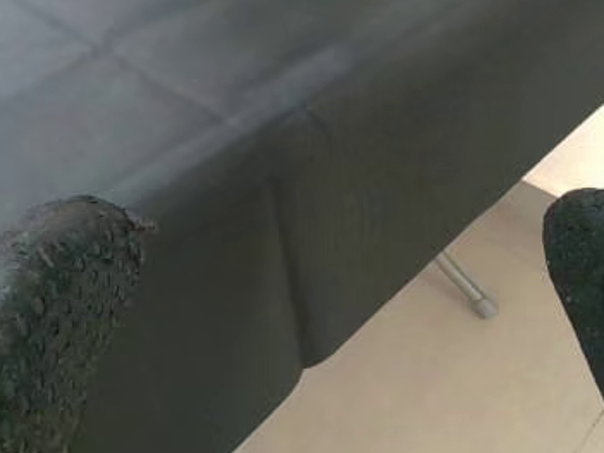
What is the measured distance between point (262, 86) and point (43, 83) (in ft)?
0.25

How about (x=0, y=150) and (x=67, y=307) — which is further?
(x=0, y=150)

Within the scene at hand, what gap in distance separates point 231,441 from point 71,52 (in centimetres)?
14.4

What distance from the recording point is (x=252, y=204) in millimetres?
200

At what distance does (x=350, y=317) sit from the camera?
0.26 meters

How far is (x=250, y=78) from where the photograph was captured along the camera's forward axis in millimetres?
222

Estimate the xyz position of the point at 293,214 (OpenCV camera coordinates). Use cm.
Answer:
(-0.3, -0.4, 21.1)

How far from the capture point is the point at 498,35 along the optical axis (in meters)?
0.25

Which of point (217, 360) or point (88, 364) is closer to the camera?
point (88, 364)

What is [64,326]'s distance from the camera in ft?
0.25

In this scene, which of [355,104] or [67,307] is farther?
[355,104]

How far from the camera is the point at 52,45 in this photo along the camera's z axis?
246mm

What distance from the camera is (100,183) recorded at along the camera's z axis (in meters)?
0.19

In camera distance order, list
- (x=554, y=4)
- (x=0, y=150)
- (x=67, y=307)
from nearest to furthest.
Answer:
1. (x=67, y=307)
2. (x=0, y=150)
3. (x=554, y=4)

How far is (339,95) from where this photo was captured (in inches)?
8.51

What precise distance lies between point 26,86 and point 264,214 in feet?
0.31

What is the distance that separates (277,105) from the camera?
21.1cm

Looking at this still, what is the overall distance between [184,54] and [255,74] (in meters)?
0.03

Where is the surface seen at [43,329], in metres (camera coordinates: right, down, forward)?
(-0.026, 0.010, 0.071)

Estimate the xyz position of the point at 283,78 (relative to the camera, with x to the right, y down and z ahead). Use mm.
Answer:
(-6, -47, 221)

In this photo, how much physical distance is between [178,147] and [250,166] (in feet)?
0.07

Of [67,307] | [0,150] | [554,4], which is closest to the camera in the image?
[67,307]

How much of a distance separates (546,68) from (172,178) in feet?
0.54
